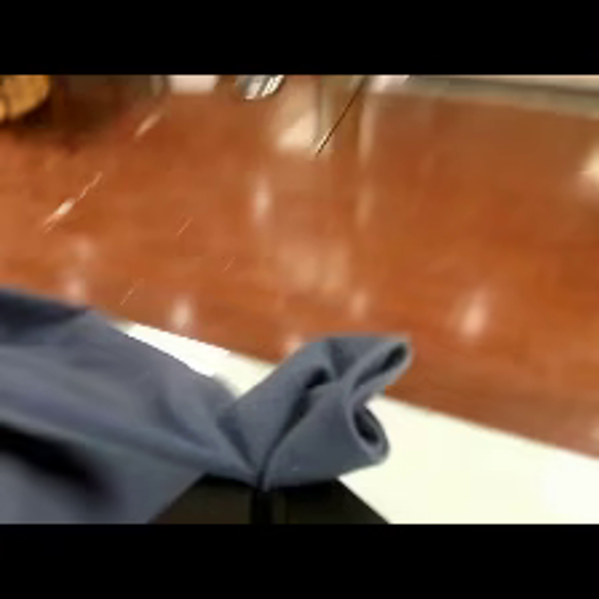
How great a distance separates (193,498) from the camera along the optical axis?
14.3 centimetres
